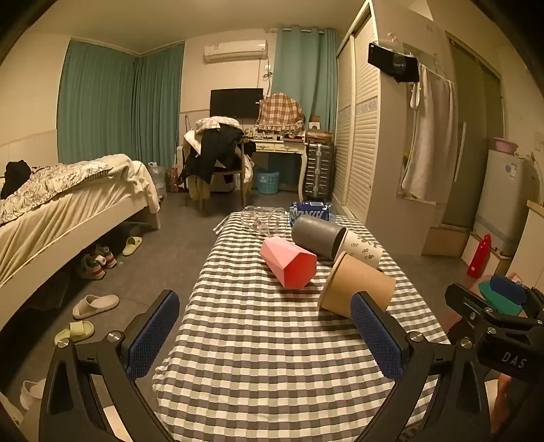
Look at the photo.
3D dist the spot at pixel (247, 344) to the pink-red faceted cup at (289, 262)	130 mm
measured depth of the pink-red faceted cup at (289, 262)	297 mm
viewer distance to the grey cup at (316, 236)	395 mm
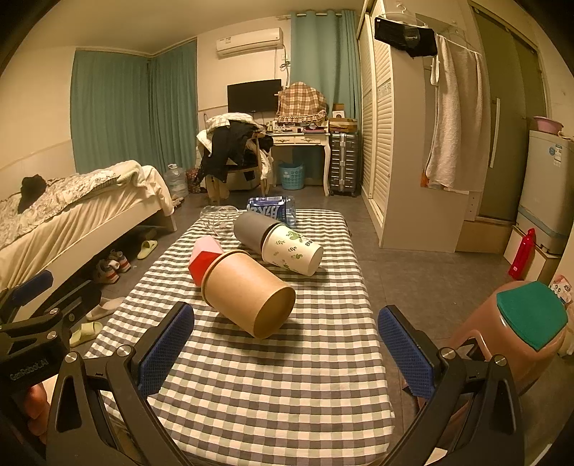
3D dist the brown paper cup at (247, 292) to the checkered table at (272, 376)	96 mm
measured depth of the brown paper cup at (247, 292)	224 mm
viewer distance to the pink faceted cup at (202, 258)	306 mm
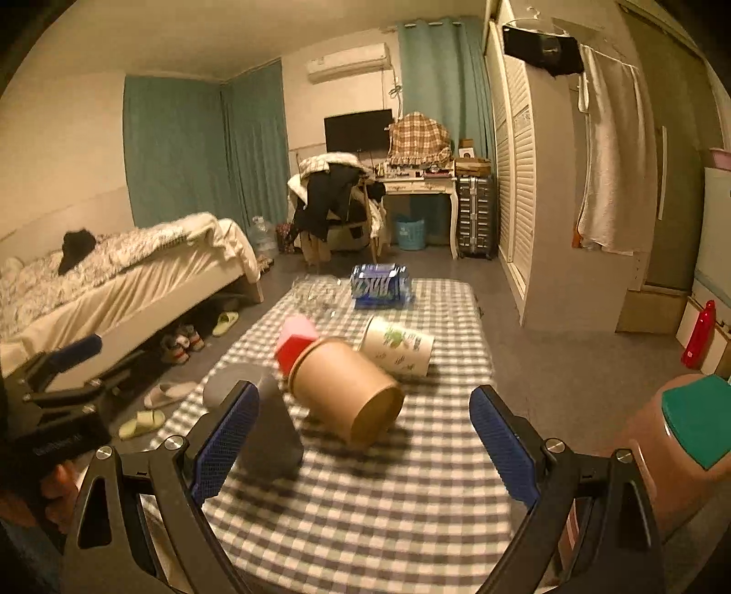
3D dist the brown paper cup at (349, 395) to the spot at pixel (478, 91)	2862 mm
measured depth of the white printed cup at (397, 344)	315 mm
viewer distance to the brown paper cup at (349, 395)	230 mm
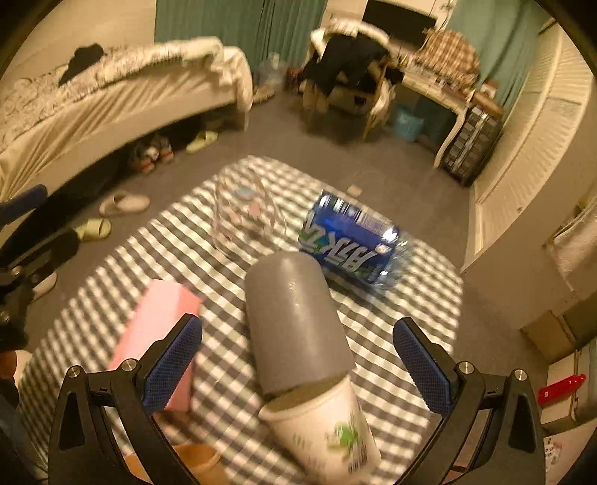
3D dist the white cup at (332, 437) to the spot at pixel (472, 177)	2293 mm
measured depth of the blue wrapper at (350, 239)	203 mm
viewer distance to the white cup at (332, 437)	102 mm
